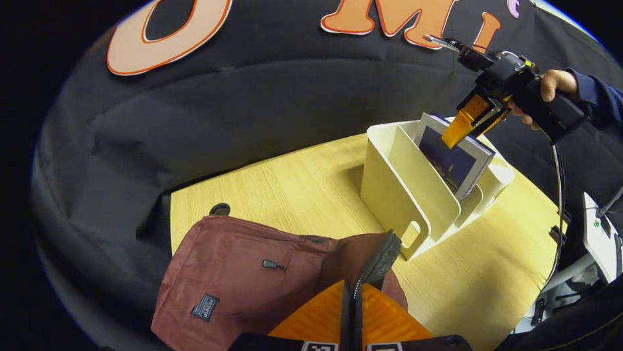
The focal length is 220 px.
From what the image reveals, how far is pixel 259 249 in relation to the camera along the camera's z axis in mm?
301

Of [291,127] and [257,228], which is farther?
[291,127]

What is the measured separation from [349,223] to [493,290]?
14.84 inches

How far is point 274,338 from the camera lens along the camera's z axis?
0.06 m

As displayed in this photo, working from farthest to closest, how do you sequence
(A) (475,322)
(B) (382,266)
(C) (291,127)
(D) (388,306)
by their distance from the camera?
(C) (291,127) > (A) (475,322) > (B) (382,266) > (D) (388,306)

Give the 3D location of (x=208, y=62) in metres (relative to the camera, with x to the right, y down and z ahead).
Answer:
(-0.192, -0.232, 0.296)

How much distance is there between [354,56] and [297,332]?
0.50 m

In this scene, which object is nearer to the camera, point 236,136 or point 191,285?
point 191,285

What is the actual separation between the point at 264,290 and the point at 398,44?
61.3 centimetres

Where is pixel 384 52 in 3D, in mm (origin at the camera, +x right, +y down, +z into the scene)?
(152, -335, 399)

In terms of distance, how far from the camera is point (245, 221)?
0.34 metres

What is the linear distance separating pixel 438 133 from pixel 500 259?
37.0cm

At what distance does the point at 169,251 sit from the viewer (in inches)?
15.87

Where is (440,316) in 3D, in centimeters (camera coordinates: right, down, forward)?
(22.3, 28.6, 24.9)

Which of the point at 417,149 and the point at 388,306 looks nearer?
the point at 388,306

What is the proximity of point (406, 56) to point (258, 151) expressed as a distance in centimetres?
47.1

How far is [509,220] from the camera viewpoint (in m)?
0.39

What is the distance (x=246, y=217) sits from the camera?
46.2 cm

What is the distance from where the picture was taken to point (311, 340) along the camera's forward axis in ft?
0.21

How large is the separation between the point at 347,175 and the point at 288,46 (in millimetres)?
380

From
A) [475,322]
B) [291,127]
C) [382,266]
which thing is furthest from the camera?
[291,127]

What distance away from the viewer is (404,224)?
337 millimetres

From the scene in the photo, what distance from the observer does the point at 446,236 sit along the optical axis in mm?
382
